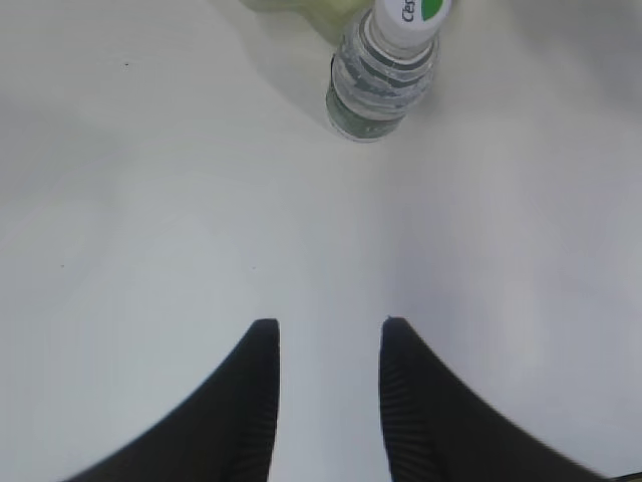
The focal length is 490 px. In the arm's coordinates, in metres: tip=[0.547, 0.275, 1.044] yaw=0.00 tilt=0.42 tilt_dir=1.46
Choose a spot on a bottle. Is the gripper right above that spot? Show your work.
Bottle: pixel (381, 90)
Spot straight below the gripper: (309, 285)
Error right in the picture ≈ 0.037 m
Error up in the picture ≈ 0.118 m
Picture right, in the arm's axes = (cos(yaw), sin(yaw)) = (cos(0.00), sin(0.00)) = (1.000, 0.000)
Picture up, in the arm's axes = (-sin(yaw), cos(yaw)) = (0.000, 1.000)
Move = error right * picture right + error up * picture up = 0.037 * (1.000, 0.000) + 0.118 * (0.000, 1.000) = (0.037, 0.118) m
New position = tip + move = (0.547, 0.275) + (0.037, 0.118) = (0.584, 0.393) m
Length of the move = sqrt(0.037^2 + 0.118^2) = 0.124 m
Lined up (within 0.02 m)? 0.124 >= 0.02, so no
